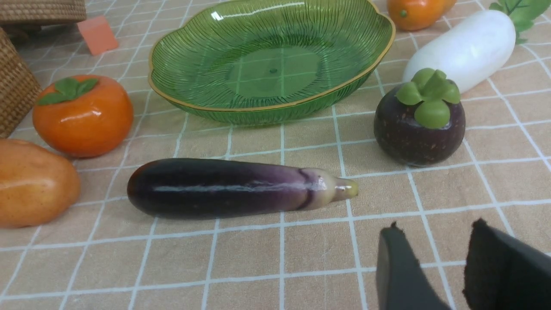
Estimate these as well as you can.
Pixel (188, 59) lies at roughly 44.5cm from the camera.
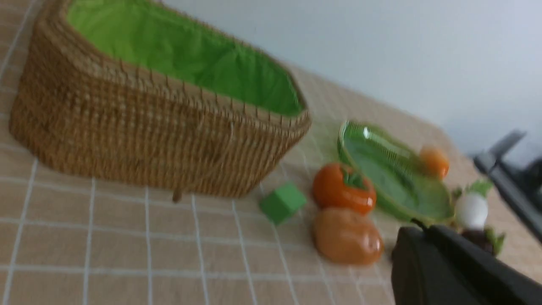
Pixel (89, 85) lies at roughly 29.1cm from the camera.
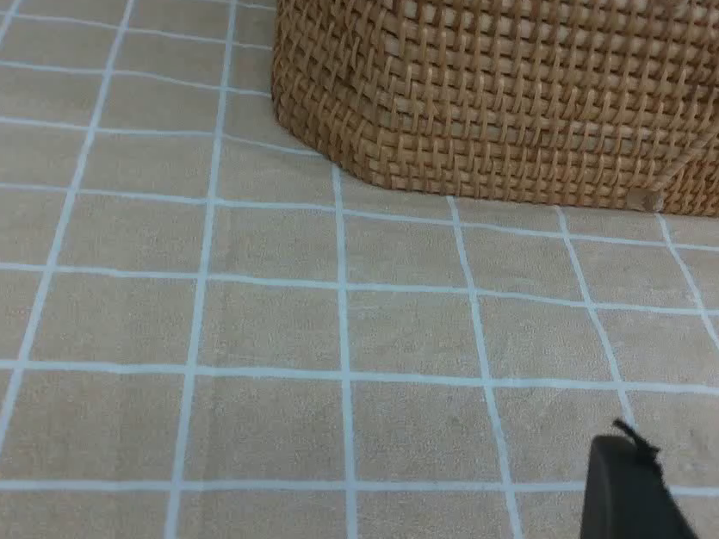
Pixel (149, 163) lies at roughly 31.2cm from the camera.
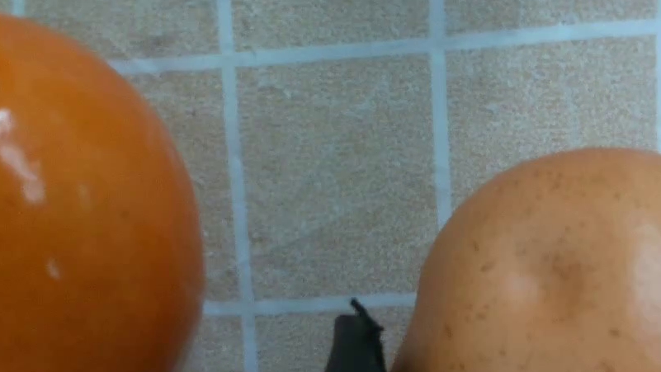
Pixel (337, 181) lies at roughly 14.2cm from the camera.
